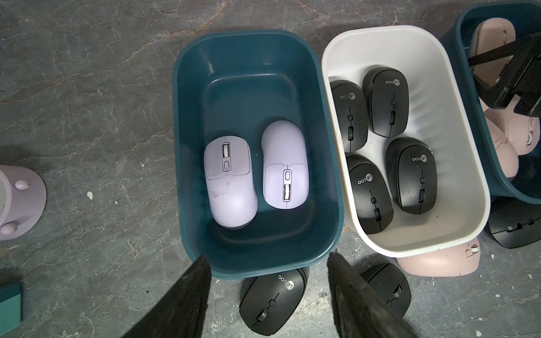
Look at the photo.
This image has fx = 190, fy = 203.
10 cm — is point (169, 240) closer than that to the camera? No.
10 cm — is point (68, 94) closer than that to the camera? No.
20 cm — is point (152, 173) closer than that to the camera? No.
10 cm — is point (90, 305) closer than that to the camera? No.
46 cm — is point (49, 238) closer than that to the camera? Yes.
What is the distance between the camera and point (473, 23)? 26.8 cm.
